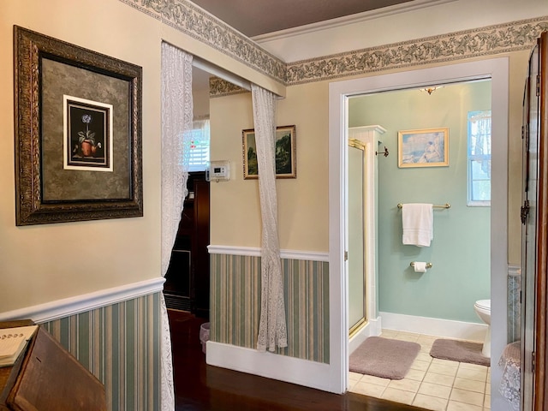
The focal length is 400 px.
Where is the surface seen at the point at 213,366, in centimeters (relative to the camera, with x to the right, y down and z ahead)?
(-49, 131, 324)

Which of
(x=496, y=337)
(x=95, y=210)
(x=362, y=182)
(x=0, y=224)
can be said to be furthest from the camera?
(x=362, y=182)

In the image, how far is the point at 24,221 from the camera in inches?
52.9

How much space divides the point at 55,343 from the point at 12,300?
12.8 inches

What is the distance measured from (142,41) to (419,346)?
338 cm

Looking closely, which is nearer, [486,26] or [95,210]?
[95,210]

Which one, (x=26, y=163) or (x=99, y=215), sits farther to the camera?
(x=99, y=215)

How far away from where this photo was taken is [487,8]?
2.36 metres

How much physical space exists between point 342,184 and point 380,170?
1520 millimetres

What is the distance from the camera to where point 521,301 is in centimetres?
164

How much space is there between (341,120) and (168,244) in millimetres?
1544

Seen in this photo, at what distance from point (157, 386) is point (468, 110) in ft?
11.6

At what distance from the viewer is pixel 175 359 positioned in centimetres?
338

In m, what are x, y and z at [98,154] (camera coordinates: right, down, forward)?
(-0.70, -0.20, 1.58)

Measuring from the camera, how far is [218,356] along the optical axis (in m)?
3.24

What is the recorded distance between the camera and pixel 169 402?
1899 millimetres

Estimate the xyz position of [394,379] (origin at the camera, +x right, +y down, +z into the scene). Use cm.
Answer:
(91, 132, 300)

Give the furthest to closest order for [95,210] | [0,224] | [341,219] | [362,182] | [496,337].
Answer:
[362,182] > [341,219] > [496,337] > [95,210] > [0,224]

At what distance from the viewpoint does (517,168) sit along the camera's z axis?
7.55 ft

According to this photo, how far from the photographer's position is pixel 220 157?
3.26 meters

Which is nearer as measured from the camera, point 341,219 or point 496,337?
point 496,337

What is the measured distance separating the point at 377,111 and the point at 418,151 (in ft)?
1.97

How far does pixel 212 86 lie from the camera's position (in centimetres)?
329
